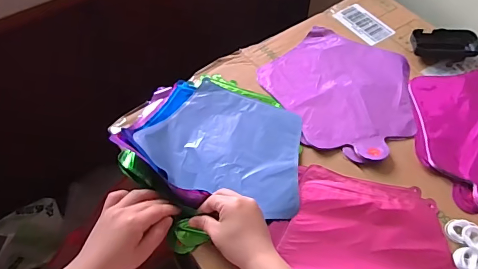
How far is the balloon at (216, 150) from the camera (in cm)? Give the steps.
Opposite edges: (131, 134), (299, 196)
Actual span ~ 24.7 cm
Span in the image = sqrt((299 - 131)**2 + (196 - 134)**2) = 179 px
Focal length ~ 390 px
Depth = focal length * actual span / span in the image = 390 * 24.7 / 179 = 53.8 cm
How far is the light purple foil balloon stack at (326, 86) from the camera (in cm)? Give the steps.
Opposite edges: (302, 39), (388, 155)
Actual span ~ 22.2 cm
Span in the image = sqrt((388 - 302)**2 + (155 - 39)**2) = 144 px
Depth = focal length * actual span / span in the image = 390 * 22.2 / 144 = 60.1 cm
